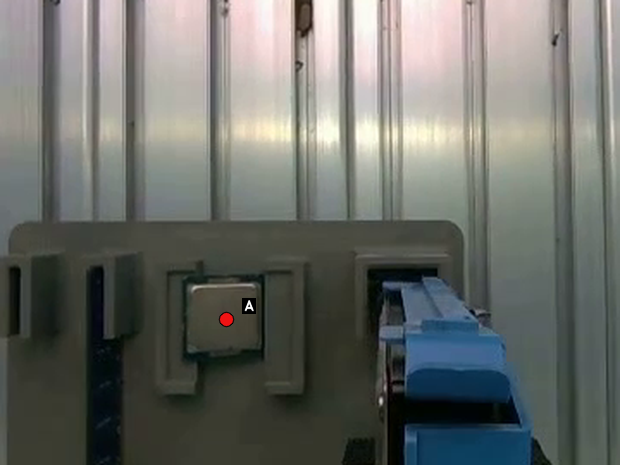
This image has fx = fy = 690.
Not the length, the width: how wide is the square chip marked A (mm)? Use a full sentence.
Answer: From the image, the width of the square chip marked A is estimated at 32 millimetres.
